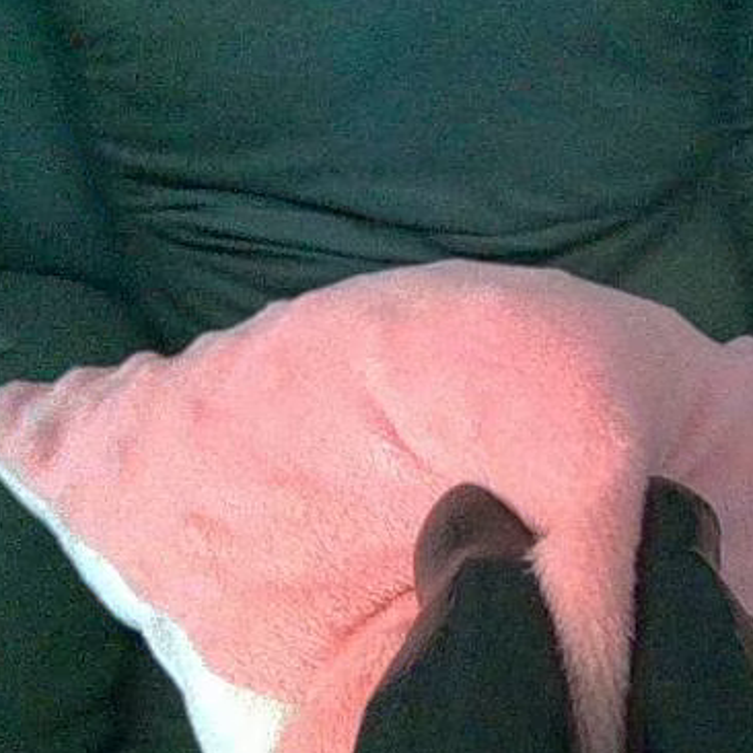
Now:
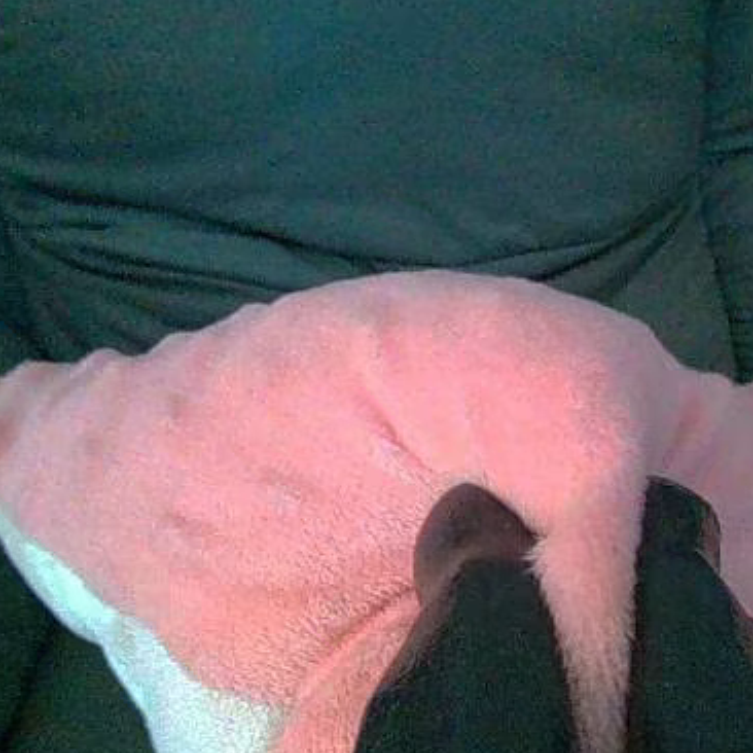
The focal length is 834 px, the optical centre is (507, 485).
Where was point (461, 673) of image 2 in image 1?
on the gripper
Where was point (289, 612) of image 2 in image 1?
moved
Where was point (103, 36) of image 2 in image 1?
[198, 45]
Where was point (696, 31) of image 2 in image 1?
[712, 22]
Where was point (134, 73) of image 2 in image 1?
[223, 75]
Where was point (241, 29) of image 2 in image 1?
[312, 35]
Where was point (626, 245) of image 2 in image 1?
[650, 217]
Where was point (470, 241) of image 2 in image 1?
[508, 214]
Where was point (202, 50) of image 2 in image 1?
[279, 54]
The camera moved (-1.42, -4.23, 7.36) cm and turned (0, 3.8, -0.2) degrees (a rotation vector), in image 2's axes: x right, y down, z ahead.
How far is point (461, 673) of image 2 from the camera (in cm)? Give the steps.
In image 1: it moves with the camera, so can't triangulate
Estimated depth ≈ 6.4 cm
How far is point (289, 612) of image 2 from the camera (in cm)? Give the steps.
In image 1: it moved, so can't triangulate
Estimated depth ≈ 11.5 cm
